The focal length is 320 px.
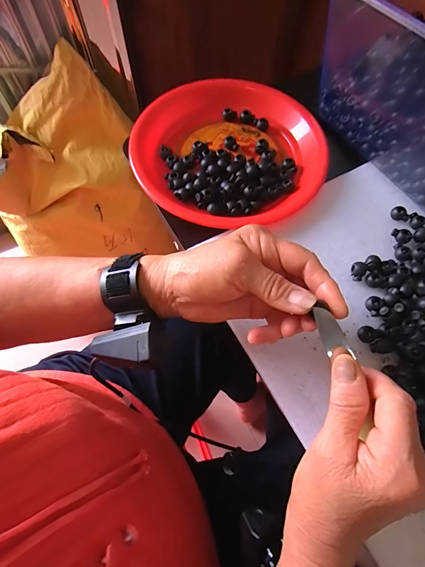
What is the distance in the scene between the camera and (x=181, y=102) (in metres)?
0.418

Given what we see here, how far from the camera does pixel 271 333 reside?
25.6cm

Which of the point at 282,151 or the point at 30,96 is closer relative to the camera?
the point at 282,151

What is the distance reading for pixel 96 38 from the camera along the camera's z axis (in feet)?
2.495

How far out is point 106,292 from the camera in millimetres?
265

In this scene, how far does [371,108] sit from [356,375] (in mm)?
306

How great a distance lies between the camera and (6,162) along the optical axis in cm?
73.2

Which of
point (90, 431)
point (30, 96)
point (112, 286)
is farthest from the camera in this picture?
point (30, 96)

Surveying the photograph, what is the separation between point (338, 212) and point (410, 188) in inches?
3.48

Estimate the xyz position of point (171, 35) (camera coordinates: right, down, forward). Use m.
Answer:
(-0.094, -0.572, 0.742)

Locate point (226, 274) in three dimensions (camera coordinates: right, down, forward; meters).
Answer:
(0.010, -0.007, 0.229)

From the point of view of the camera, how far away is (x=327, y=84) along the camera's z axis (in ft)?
1.311

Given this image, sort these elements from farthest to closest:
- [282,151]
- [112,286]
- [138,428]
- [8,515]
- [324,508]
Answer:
[282,151] > [138,428] > [112,286] > [324,508] > [8,515]

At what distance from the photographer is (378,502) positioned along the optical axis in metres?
0.182

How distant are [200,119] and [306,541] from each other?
1.465 ft

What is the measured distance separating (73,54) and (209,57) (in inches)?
13.54

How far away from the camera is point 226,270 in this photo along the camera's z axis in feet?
0.750

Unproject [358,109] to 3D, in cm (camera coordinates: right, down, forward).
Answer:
(16.9, -20.2, 37.3)

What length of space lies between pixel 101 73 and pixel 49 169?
0.247m

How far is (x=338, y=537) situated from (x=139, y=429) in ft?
0.610

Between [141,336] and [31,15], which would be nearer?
[141,336]

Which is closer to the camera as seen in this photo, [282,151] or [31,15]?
[282,151]

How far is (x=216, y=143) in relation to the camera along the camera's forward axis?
16.17 inches
